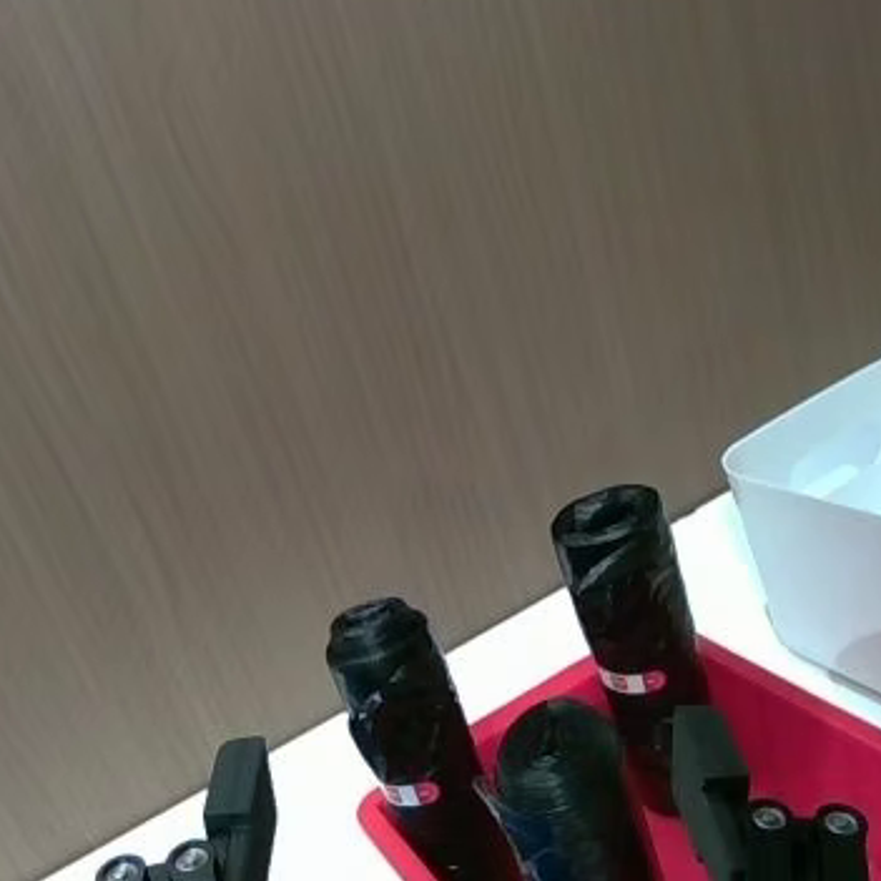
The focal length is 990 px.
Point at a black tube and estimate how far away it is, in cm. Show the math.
Pixel: (407, 721)
Edge pixels: (386, 793), (478, 760)
Apparent size = √((478 - 386)² + (793 - 760)²) = 98 px
True size ≈ 3.8 cm
Distance from the camera = focal length × true size / apparent size = 990 × 3.8 / 98 = 38.4 cm
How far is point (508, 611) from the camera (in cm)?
66.4
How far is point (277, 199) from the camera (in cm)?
54.3
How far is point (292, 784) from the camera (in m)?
0.567
